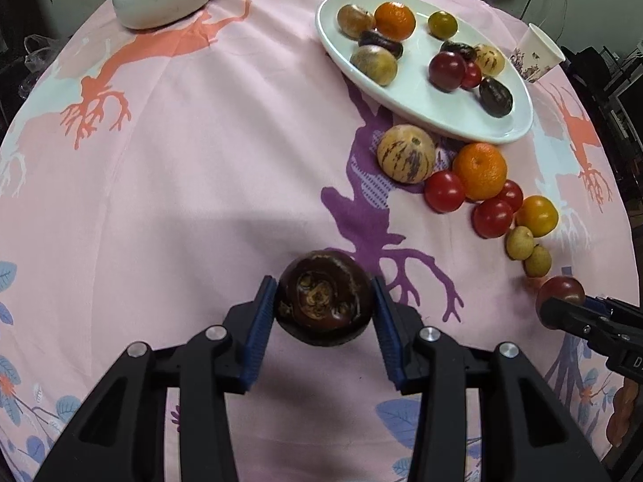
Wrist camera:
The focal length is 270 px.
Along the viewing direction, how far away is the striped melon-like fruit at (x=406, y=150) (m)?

0.166 m.

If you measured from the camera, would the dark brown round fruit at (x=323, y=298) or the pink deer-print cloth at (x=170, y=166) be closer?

The dark brown round fruit.

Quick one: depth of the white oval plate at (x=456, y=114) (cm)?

22.5 cm.

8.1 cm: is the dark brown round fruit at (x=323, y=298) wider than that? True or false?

False.

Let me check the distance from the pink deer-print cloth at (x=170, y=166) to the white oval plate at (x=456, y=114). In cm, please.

24.8 cm.

